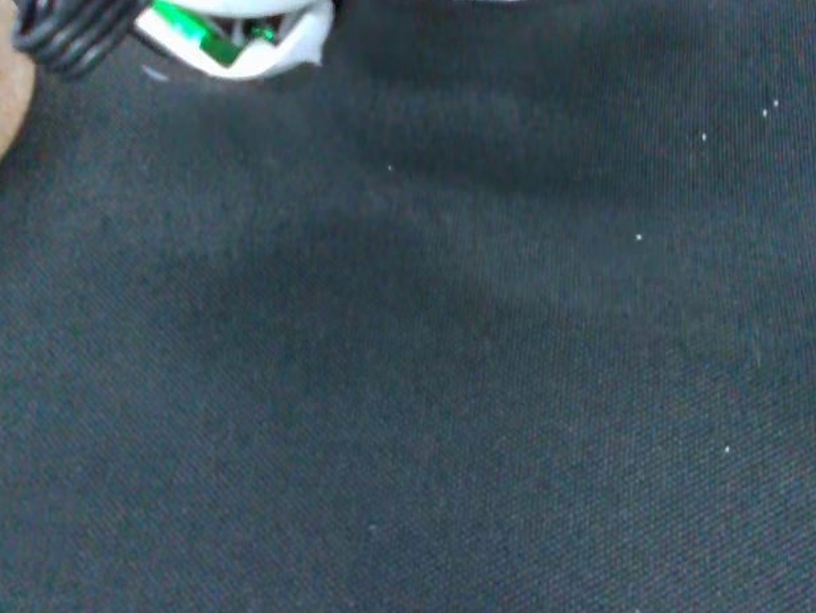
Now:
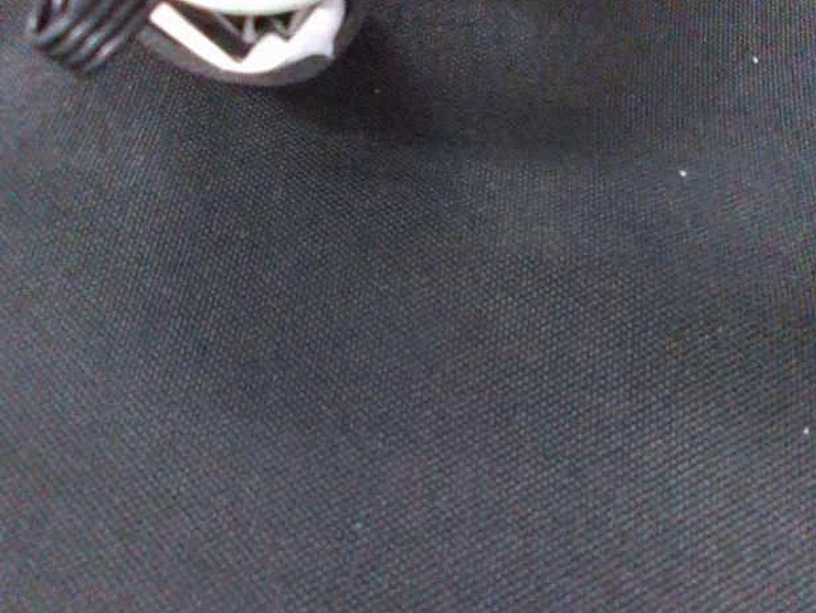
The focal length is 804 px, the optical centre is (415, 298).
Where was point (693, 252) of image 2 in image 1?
[644, 305]
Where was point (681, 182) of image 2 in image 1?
[637, 245]
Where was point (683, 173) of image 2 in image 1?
[639, 237]
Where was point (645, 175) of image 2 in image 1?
[607, 239]
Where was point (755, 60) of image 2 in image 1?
[705, 136]
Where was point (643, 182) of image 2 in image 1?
[606, 246]
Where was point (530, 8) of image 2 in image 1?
[517, 93]
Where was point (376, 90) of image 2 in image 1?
[389, 167]
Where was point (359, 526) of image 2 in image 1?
[374, 527]
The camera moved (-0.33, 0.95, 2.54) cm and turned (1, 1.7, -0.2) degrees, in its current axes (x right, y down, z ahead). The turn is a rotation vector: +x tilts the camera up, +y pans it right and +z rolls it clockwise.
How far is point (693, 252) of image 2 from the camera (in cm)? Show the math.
In image 1: (644, 305)
Lens distortion: small
With the camera's turn undone = (644, 305) rotated by (-1, -1.7, 0.2) degrees = (618, 320)
Parallax in x = 618 - 693 = -75 px
Pixels from centre = 618 - 415 = 203 px
Depth = (focal length · move right - pixels from centre · move ahead) / parallax = (804 · (-0.33) - 203 · 2.54) / (-75) = (-265.32 - 515.62) / (-75) = -780.94 / (-75) = 10.4 cm
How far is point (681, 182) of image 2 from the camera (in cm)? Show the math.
In image 1: (637, 245)
Lens distortion: small
With the camera's turn undone = (637, 245) rotated by (-1, -1.7, 0.2) degrees = (611, 260)
Parallax in y = 260 - 182 = 78 px
Pixels from centre = 260 - 298 = -38 px
Depth = (focal length · move down - pixels from centre · move ahead) / parallax = (804 · 0.95 - (-38) · 2.54) / 78 = (763.8 - (-96.52)) / 78 = 860.32 / 78 = 11.0 cm
